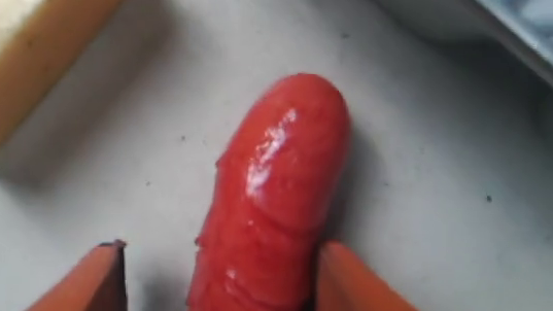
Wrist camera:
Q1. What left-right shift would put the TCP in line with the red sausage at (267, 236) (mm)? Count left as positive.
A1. -10

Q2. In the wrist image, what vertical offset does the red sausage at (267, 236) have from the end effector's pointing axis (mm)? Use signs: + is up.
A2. 17

